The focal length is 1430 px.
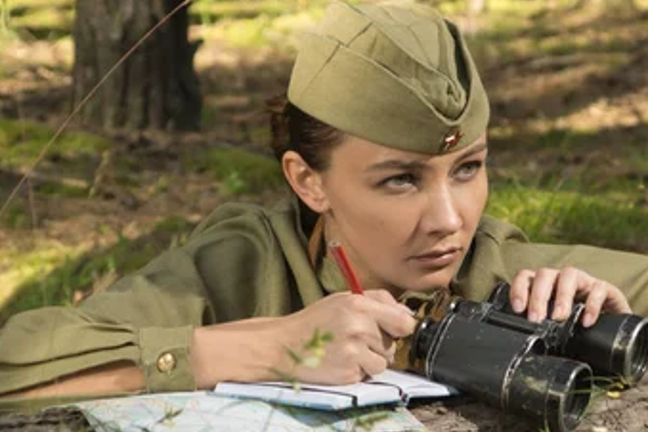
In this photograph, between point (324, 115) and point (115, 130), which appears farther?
point (115, 130)

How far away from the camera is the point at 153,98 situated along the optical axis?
30.6ft

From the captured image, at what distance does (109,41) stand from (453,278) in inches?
217

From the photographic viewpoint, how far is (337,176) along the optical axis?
3962mm

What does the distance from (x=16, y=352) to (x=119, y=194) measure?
4538mm

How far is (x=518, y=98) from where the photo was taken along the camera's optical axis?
11.2 metres

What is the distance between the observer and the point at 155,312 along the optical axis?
3.85 m

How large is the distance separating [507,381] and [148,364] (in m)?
0.90

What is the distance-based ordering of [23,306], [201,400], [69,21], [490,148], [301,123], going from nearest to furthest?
[201,400]
[301,123]
[23,306]
[490,148]
[69,21]

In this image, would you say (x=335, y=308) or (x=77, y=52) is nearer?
(x=335, y=308)

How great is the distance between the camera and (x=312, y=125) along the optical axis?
4.02 metres

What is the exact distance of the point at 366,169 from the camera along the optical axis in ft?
12.7

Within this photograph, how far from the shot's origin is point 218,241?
412cm

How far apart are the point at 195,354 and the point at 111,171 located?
4953mm

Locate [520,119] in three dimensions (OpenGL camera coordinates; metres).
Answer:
(1.45, 0.71, -10.56)

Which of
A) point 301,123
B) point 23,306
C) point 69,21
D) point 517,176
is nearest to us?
point 301,123

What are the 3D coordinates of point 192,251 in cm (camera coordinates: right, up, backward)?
(-37, -10, -410)

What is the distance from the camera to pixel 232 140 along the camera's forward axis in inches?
381

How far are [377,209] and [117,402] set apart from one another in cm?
93

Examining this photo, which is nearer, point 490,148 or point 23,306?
point 23,306

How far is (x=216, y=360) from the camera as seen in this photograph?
3.52m

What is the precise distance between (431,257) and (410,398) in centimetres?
55

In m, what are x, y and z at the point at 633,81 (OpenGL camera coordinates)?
(2.47, 1.08, -11.35)
